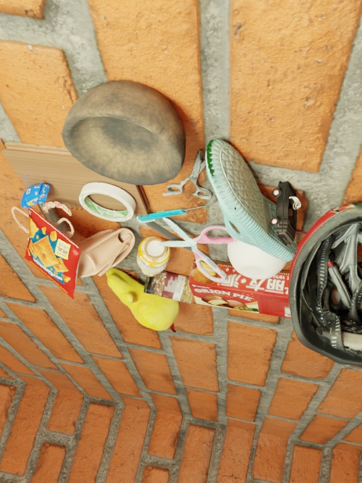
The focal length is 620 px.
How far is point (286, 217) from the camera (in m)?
0.878
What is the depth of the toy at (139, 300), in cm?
137.2
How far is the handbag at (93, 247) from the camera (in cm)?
115.1
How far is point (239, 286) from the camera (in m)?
1.203
